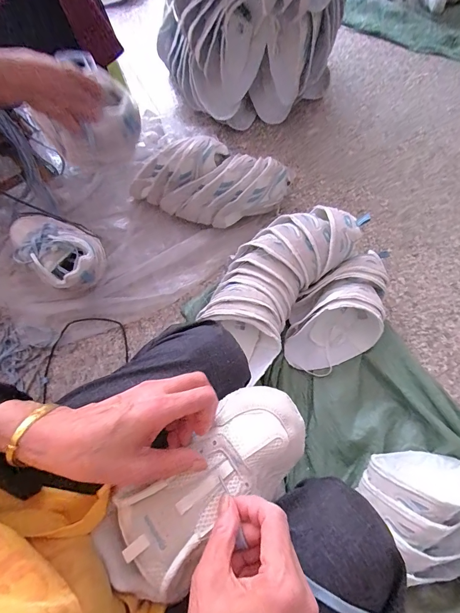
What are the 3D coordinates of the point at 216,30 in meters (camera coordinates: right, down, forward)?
(-0.035, -0.740, 0.864)

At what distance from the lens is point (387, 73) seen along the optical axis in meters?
1.146

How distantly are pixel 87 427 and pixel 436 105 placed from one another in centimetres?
138.0

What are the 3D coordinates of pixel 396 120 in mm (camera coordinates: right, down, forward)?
(545, -606, 1050)

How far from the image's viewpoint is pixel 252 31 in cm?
90.1

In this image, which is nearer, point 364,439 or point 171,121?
point 364,439

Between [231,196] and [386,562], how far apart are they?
29.49 inches

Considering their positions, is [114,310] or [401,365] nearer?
[401,365]

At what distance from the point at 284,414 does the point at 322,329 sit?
18.69 inches

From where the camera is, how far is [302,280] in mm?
701

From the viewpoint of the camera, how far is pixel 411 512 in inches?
20.55

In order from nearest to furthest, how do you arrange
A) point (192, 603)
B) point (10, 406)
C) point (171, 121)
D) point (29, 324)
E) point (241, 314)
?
point (192, 603) < point (10, 406) < point (241, 314) < point (29, 324) < point (171, 121)

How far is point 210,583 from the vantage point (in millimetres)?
218

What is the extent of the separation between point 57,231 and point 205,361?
537 mm

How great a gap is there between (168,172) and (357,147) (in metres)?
0.600

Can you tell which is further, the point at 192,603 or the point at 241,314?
the point at 241,314

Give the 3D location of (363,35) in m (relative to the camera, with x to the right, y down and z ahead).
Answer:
(0.520, -1.055, 1.255)

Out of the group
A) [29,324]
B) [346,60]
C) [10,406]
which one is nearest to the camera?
[10,406]

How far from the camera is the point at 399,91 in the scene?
1.114 m

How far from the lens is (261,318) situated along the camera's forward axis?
66.3 centimetres

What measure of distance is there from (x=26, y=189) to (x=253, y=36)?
763mm

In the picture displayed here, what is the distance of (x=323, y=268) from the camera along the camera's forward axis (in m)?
0.696

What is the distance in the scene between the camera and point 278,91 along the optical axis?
99.0 centimetres
